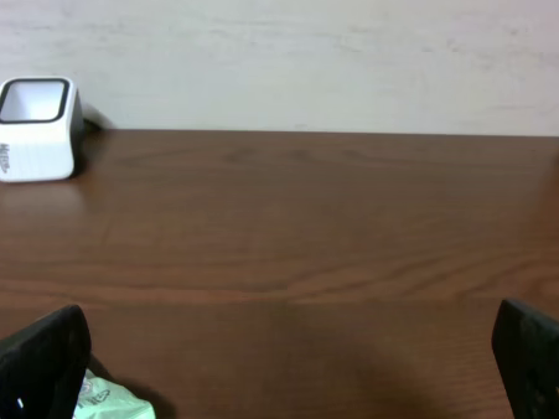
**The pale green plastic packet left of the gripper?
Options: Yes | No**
Yes

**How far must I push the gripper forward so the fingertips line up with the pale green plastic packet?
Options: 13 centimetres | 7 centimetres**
7 centimetres

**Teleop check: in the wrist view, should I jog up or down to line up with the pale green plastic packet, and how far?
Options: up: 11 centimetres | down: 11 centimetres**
down: 11 centimetres

